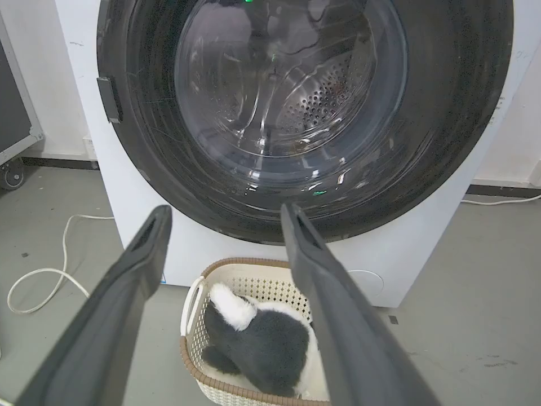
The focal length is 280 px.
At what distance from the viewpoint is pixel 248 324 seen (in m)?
0.479

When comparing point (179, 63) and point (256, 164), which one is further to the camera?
point (256, 164)

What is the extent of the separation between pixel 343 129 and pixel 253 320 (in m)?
0.350

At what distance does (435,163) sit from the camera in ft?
1.252

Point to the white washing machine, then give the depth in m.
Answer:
(405,245), 0.527 m

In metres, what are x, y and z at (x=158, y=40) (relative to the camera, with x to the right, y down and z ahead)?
(-0.143, -0.209, 0.328)

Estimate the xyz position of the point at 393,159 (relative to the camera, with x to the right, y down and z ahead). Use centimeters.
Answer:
(16.5, -5.9, 39.4)

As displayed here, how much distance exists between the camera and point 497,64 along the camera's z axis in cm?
31.1

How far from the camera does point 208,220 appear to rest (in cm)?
45.1

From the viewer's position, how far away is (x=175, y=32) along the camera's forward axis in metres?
0.336

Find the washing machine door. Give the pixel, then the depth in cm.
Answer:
(450, 113), 35.1 cm

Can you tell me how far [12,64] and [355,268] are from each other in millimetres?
1251

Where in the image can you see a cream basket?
(191, 305)

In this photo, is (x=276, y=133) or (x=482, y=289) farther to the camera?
(x=482, y=289)

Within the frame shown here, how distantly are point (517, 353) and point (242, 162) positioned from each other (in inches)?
27.47

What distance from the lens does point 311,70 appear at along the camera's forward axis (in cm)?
38.9

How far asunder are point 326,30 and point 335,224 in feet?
0.887

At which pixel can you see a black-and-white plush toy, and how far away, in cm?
(264, 344), 45.8 cm

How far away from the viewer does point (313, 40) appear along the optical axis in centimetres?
36.1

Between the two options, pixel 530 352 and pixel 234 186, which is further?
pixel 530 352

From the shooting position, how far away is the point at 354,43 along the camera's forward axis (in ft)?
1.187
